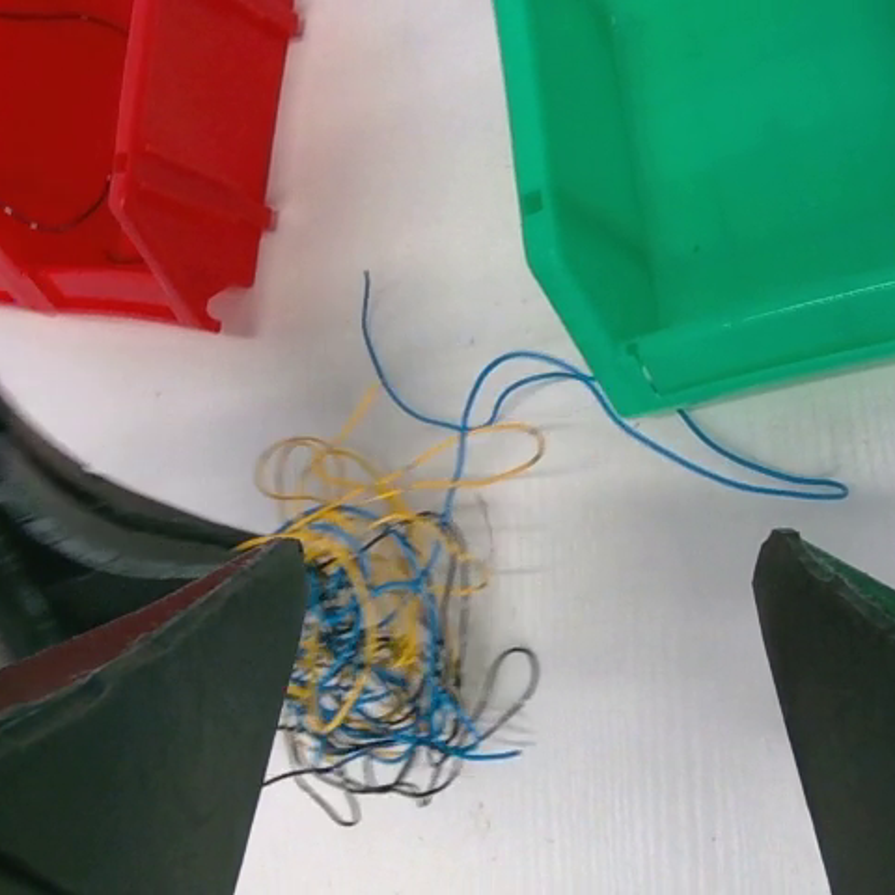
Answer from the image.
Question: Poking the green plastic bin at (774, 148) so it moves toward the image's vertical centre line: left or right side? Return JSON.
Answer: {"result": "right"}

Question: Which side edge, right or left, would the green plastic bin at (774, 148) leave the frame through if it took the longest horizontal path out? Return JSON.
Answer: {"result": "left"}

